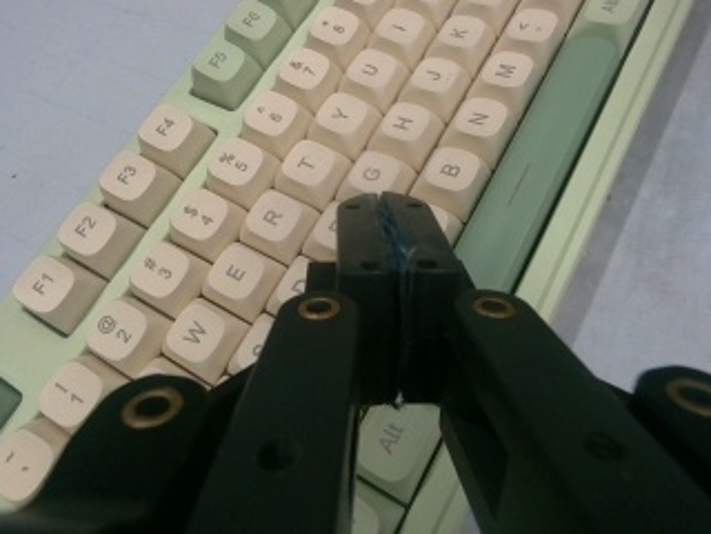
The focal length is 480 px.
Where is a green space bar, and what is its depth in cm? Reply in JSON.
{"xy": [518, 199], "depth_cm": 12.5}
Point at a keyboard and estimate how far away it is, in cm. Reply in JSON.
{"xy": [463, 103], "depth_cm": 14.4}
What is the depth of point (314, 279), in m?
0.096
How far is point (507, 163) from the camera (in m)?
0.131
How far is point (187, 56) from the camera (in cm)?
21.7
